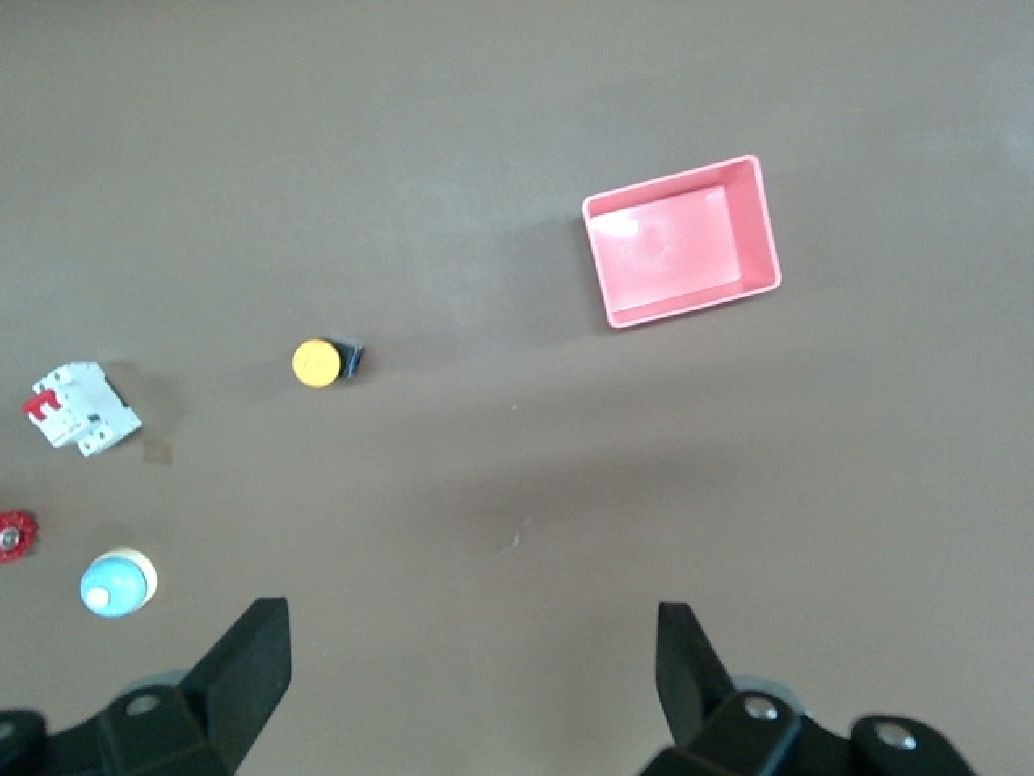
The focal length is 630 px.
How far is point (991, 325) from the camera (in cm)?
57.8
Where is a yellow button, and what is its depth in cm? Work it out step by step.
Position in the image: (317, 359)
Opposite edges: (293, 363), (341, 363)
Size in pixels = 341 - 293 = 48 px
Actual size ≈ 4.0 cm
Distance = focal length · actual size / size in pixels = 630 · 4.0 / 48 = 52.5 cm
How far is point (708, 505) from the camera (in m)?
0.61
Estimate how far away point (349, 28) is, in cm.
54.9
